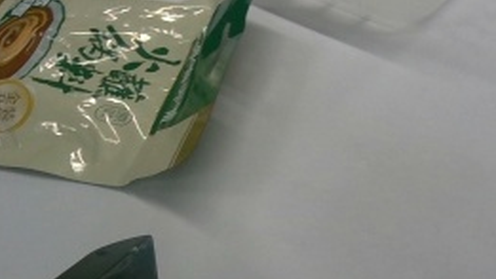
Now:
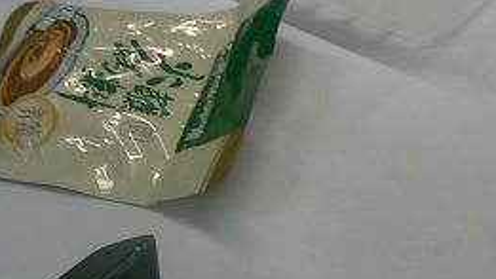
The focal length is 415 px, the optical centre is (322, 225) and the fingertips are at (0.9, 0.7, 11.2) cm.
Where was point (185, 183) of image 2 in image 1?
[156, 162]
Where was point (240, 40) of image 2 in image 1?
[214, 24]
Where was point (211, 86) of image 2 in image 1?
[187, 70]
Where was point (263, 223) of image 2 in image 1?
[237, 203]
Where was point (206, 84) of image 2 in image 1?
[182, 68]
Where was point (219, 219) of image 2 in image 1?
[191, 199]
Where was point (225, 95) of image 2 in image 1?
[196, 77]
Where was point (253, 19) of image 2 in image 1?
[226, 4]
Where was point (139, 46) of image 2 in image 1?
[115, 31]
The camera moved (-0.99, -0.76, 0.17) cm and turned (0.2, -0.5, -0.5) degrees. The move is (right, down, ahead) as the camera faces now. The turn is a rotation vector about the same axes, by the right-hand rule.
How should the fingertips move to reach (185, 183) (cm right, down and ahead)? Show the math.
Match in image 1: (156, 162)
Lens distortion: small
Corrected for the turn = (156, 162) rotated by (-0.2, 0.5, 0.5) degrees = (161, 162)
Shift in x = 161 − 185 = -24 px
Pixels from centre = 161 − 322 = -161 px
Depth = (focal length × move right − pixels from centre × move ahead) ÷ shift = (415 × (-0.99) − (-161) × 0.17) ÷ (-24) = (-410.85 − (-27.37)) ÷ (-24) = -383.48 ÷ (-24) = 16.0 cm
Right of the camera = (x − centre x) × depth ÷ focal length = (185 − 322) × 16.0 ÷ 415 = -5.3 cm
Down from the camera = (y − centre y) × depth ÷ focal length = (183 − 225) × 16.0 ÷ 415 = -1.6 cm
Offset = (right, down, depth) − fingertips = (-5.3, -1.6, 16.0) − (0.9, 0.7, 11.2) = (-6.2, -2.3, 4.8) cm
If I closed now, would that point be between the fingertips? no
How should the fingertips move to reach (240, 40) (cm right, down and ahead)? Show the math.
Match in image 1: (214, 24)
Lens distortion: small
Corrected for the turn = (214, 24) rotated by (-0.2, 0.5, 0.5) degrees = (220, 25)
Shift in x = 220 − 240 = -20 px
Pixels from centre = 220 − 322 = -102 px
Depth = (focal length × move right − pixels from centre × move ahead) ÷ shift = (415 × (-0.99) − (-102) × 0.17) ÷ (-20) = (-410.85 − (-17.34)) ÷ (-20) = -393.51 ÷ (-20) = 19.7 cm
Right of the camera = (x − centre x) × depth ÷ focal length = (240 − 322) × 19.7 ÷ 415 = -3.9 cm
Down from the camera = (y − centre y) × depth ÷ focal length = (40 − 225) × 19.7 ÷ 415 = -8.8 cm
Offset = (right, down, depth) − fingertips = (-3.9, -8.8, 19.7) − (0.9, 0.7, 11.2) = (-4.8, -9.5, 8.5) cm
If I closed now, would that point be between the fingertips? no
